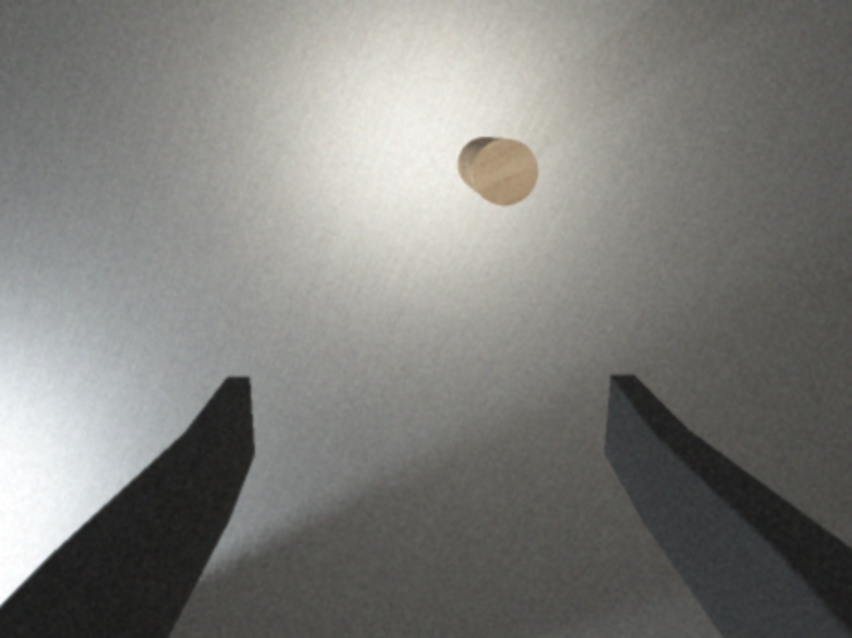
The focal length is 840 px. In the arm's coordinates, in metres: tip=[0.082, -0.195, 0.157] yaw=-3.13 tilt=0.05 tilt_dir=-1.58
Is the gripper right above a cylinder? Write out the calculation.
Cylinder: at (498, 169)
Going straight down, the gripper lands at: (411, 265)
Error right in the picture ≈ 0.028 m
Error up in the picture ≈ 0.045 m
Picture right, in the arm's axes = (cos(yaw), sin(yaw)) = (cos(-3.13), sin(-3.13)) = (-1.000, -0.012)
Picture up, in the arm's axes = (-sin(yaw), cos(yaw)) = (0.012, -1.000)
Move = error right × picture right + error up × picture up = 0.028 × (-1.000, -0.012) + 0.045 × (0.012, -1.000) = (-0.027, -0.045) m
Target = tip + move = (0.082, -0.195) + (-0.027, -0.045) = (0.055, -0.240) m
Length of the move = √((-0.027)² + (-0.045)²) = 0.052 m
Lined up (within 0.02 m)? 0.052 ≥ 0.02, so no
